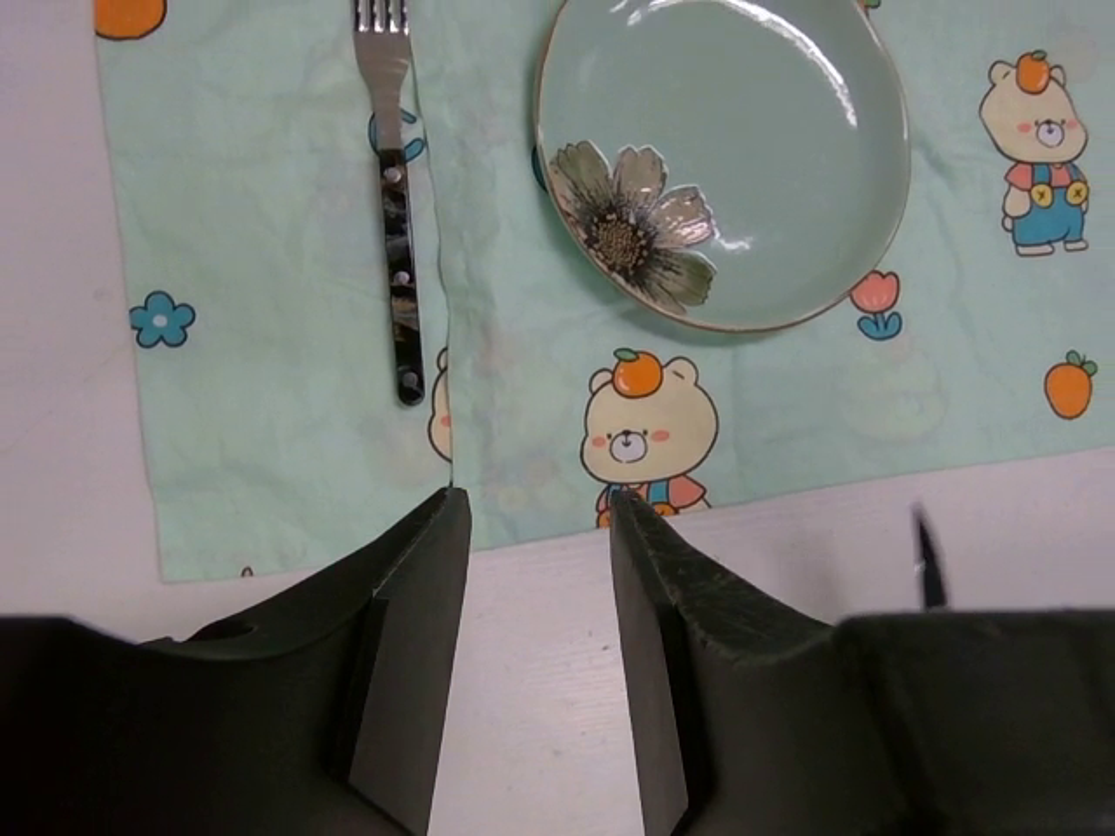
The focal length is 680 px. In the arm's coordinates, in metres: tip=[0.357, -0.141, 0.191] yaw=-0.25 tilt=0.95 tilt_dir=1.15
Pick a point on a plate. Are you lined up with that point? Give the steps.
Plate: pixel (722, 138)
Going straight down, the gripper lands at: (466, 478)
Offset right in the image ≈ 0.131 m
Offset up in the image ≈ 0.172 m
Image right, in the arm's axes = (cos(yaw), sin(yaw)) = (cos(-0.25), sin(-0.25)) = (0.969, -0.247)
Image up, in the arm's axes = (-sin(yaw), cos(yaw)) = (0.247, 0.969)
Move = offset right · image right + offset up · image up = 0.131 · (0.969, -0.247) + 0.172 · (0.247, 0.969) = (0.169, 0.134) m
Target = tip + move = (0.357, -0.141) + (0.169, 0.134) = (0.526, -0.007) m
Length of the move = √(0.169² + 0.134²) = 0.216 m
Lined up (within 0.02 m)? 0.216 ≥ 0.02, so no
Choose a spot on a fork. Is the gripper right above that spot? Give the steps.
Fork: pixel (380, 30)
Going straight down, the gripper lands at: (466, 478)
Offset right in the image ≈ -0.039 m
Offset up in the image ≈ 0.206 m
Image right, in the arm's axes = (cos(yaw), sin(yaw)) = (cos(-0.25), sin(-0.25)) = (0.969, -0.247)
Image up, in the arm's axes = (-sin(yaw), cos(yaw)) = (0.247, 0.969)
Move = offset right · image right + offset up · image up = -0.039 · (0.969, -0.247) + 0.206 · (0.247, 0.969) = (0.013, 0.209) m
Target = tip + move = (0.357, -0.141) + (0.013, 0.209) = (0.370, 0.068) m
Length of the move = √(0.013² + 0.209²) = 0.209 m
Lined up (within 0.02 m)? 0.209 ≥ 0.02, so no
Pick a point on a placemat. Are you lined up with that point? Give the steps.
Placemat: pixel (966, 356)
Going straight down, the gripper lands at: (466, 478)
Offset right in the image ≈ 0.282 m
Offset up in the image ≈ 0.064 m
Image right, in the arm's axes = (cos(yaw), sin(yaw)) = (cos(-0.25), sin(-0.25)) = (0.969, -0.247)
Image up, in the arm's axes = (-sin(yaw), cos(yaw)) = (0.247, 0.969)
Move = offset right · image right + offset up · image up = 0.282 · (0.969, -0.247) + 0.064 · (0.247, 0.969) = (0.289, -0.008) m
Target = tip + move = (0.357, -0.141) + (0.289, -0.008) = (0.646, -0.149) m
Length of the move = √(0.289² + (-0.008)²) = 0.289 m
Lined up (within 0.02 m)? 0.289 ≥ 0.02, so no
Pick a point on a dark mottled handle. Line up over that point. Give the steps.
Dark mottled handle: pixel (392, 164)
Going straight down, the gripper lands at: (466, 478)
Offset right in the image ≈ -0.033 m
Offset up in the image ≈ 0.143 m
Image right, in the arm's axes = (cos(yaw), sin(yaw)) = (cos(-0.25), sin(-0.25)) = (0.969, -0.247)
Image up, in the arm's axes = (-sin(yaw), cos(yaw)) = (0.247, 0.969)
Move = offset right · image right + offset up · image up = -0.033 · (0.969, -0.247) + 0.143 · (0.247, 0.969) = (0.003, 0.147) m
Target = tip + move = (0.357, -0.141) + (0.003, 0.147) = (0.360, 0.006) m
Length of the move = √(0.003² + 0.147²) = 0.147 m
Lined up before the move (within 0.02 m)? 0.147 ≥ 0.02, so no
